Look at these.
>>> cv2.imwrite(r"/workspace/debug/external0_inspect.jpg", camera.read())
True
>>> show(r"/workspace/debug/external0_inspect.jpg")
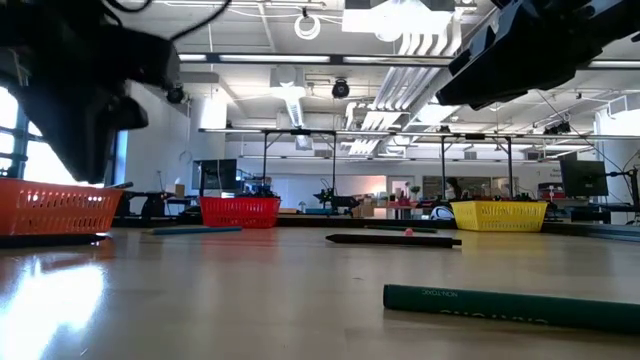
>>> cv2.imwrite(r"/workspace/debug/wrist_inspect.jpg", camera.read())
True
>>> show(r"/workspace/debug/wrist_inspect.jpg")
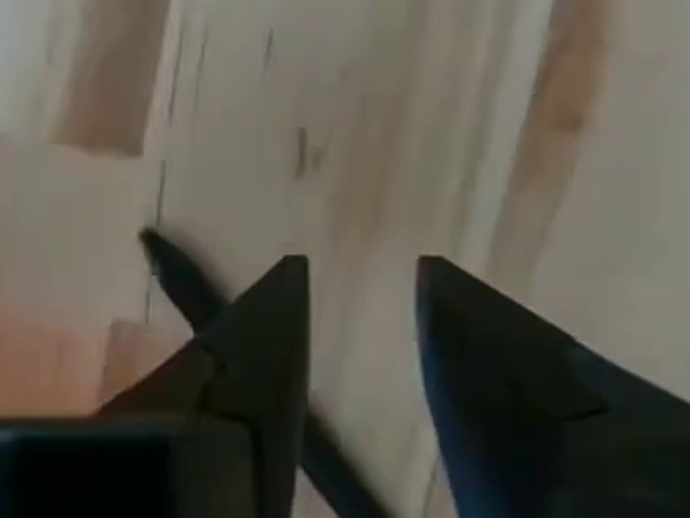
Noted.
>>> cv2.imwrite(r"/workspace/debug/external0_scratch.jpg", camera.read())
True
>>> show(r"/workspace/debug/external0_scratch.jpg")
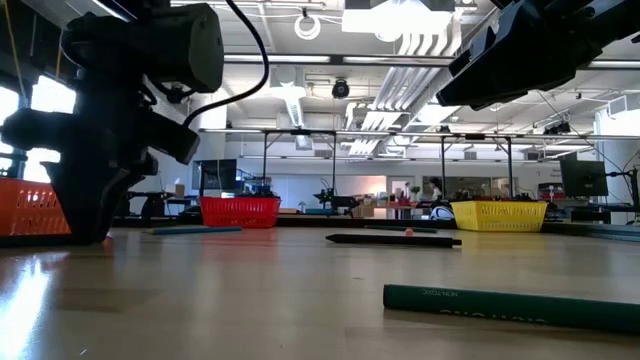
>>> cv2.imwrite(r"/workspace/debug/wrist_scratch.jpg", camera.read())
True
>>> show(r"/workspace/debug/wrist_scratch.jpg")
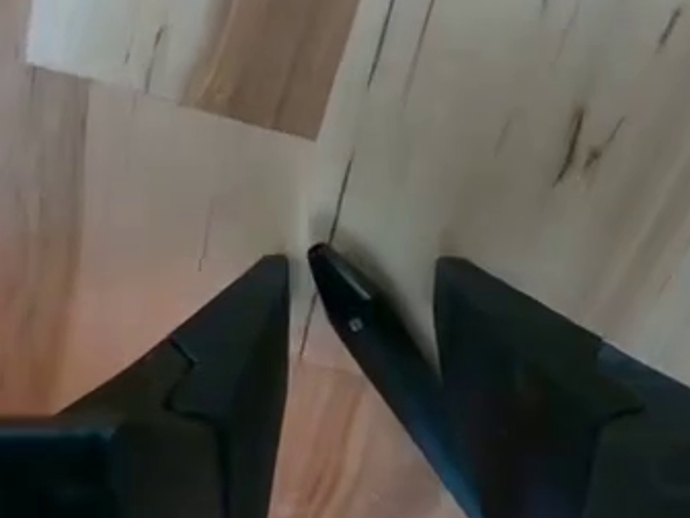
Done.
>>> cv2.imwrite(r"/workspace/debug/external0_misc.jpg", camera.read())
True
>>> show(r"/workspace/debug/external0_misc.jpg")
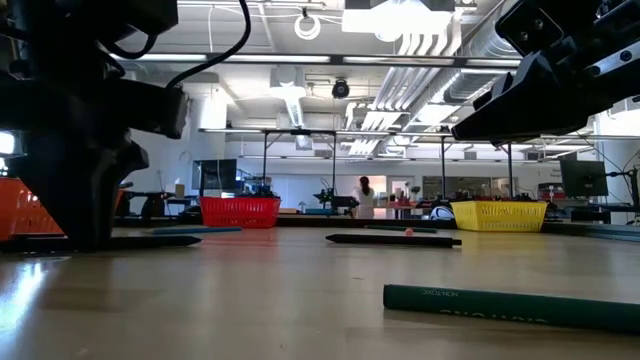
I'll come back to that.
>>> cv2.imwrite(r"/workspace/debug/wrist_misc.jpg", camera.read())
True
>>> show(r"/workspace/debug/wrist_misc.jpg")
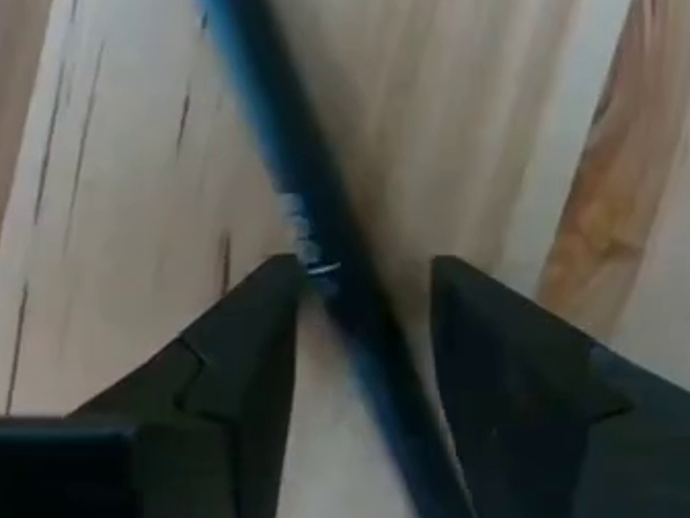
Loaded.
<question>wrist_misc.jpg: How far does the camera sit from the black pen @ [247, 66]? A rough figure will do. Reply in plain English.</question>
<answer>The z-distance from the camera to the black pen @ [247, 66] is 10 centimetres.</answer>
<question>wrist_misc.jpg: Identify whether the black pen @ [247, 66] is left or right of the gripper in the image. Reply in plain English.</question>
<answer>To bring the tool in line with the black pen @ [247, 66], nudge it left.</answer>
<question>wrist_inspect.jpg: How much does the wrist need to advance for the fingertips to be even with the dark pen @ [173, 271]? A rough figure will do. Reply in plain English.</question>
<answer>Counting only the direction the gripper points, the dark pen @ [173, 271] is ahead of the jaw tips by 5 centimetres.</answer>
